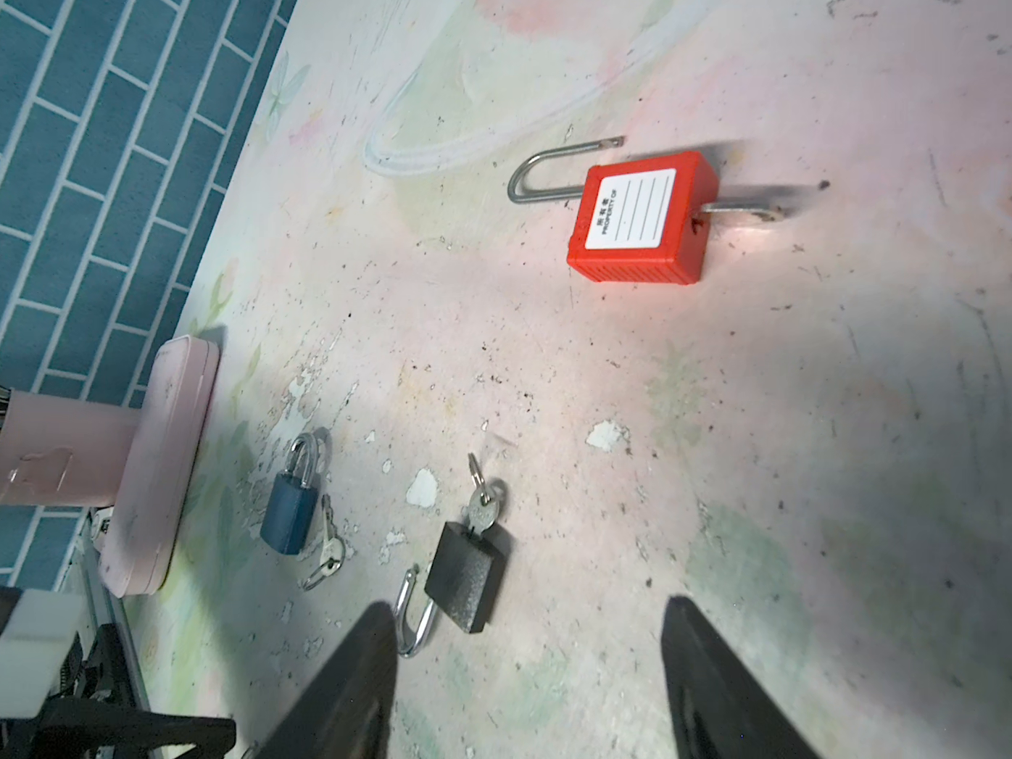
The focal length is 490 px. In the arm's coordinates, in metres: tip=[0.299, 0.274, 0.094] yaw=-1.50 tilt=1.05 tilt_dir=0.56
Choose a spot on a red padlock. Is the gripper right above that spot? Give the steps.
Red padlock: at (642, 221)
Spot straight below the gripper: (680, 602)
Gap right in the image ≈ 0.013 m (measured in the arm's xy plane; from this camera angle, the point appears left of the landing spot)
Gap up in the image ≈ 0.112 m
Image right, in the arm's axes = (cos(yaw), sin(yaw)) = (cos(-1.50), sin(-1.50)) = (0.071, -0.997)
Image up, in the arm's axes = (-sin(yaw), cos(yaw)) = (0.997, 0.071)
Move = gap right × image right + gap up × image up = 0.013 × (0.071, -0.997) + 0.112 × (0.997, 0.071) = (0.113, -0.005) m
Target = tip + move = (0.299, 0.274) + (0.113, -0.005) = (0.412, 0.269) m
Length of the move = √(0.113² + (-0.005)²) = 0.113 m
Lined up (within 0.02 m)? 0.113 ≥ 0.02, so no
